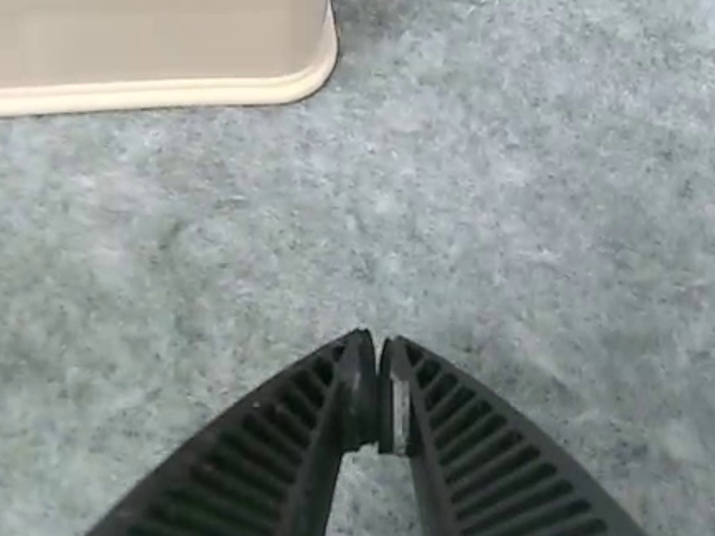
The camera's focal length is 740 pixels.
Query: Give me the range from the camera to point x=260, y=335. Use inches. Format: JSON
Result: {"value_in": 6.9}
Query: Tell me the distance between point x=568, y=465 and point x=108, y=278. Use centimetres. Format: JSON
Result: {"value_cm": 11.8}
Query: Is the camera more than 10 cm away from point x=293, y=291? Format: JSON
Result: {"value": true}
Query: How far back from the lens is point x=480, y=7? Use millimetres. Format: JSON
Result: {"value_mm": 216}
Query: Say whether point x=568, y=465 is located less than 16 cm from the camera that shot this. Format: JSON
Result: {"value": true}
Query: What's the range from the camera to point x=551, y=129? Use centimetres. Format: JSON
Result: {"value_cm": 20.3}
